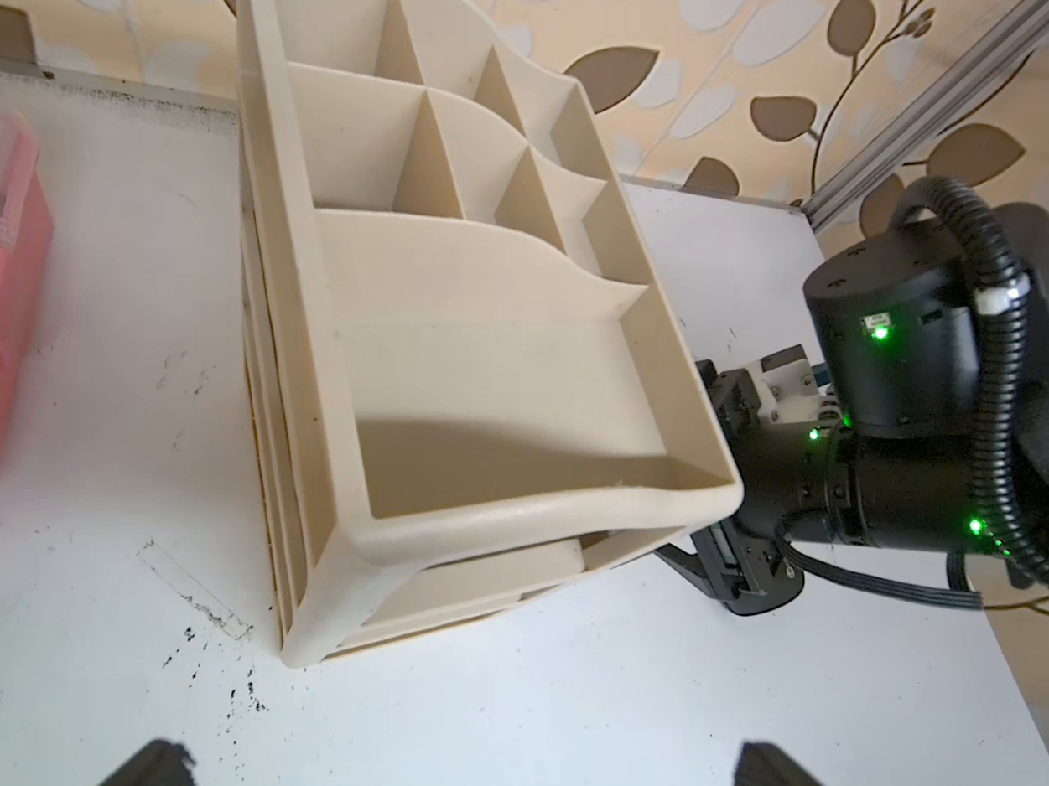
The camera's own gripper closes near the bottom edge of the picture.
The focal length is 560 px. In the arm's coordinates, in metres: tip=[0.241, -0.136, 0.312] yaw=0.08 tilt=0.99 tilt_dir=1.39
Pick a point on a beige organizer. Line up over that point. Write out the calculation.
Beige organizer: pixel (486, 431)
Where the gripper would land: (288, 764)
Offset right in the image: about 0.031 m
Offset up in the image: about 0.097 m
Image right, in the arm's axes = (cos(yaw), sin(yaw)) = (cos(0.08), sin(0.08)) = (0.997, 0.080)
Image up, in the arm's axes = (-sin(yaw), cos(yaw)) = (-0.080, 0.997)
Move = offset right * image right + offset up * image up = 0.031 * (0.997, 0.080) + 0.097 * (-0.080, 0.997) = (0.023, 0.099) m
Goal = tip + move = (0.241, -0.136) + (0.023, 0.099) = (0.264, -0.037) m
Length of the move = sqrt(0.023^2 + 0.099^2) = 0.102 m
Lined up before moving (within 0.02 m)? 0.102 >= 0.02, so no
